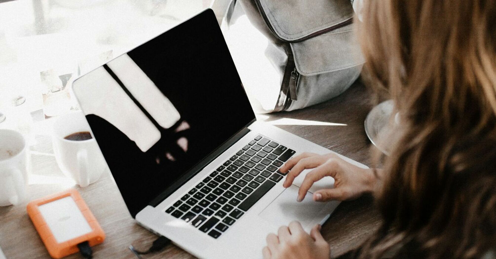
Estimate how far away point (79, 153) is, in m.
0.796
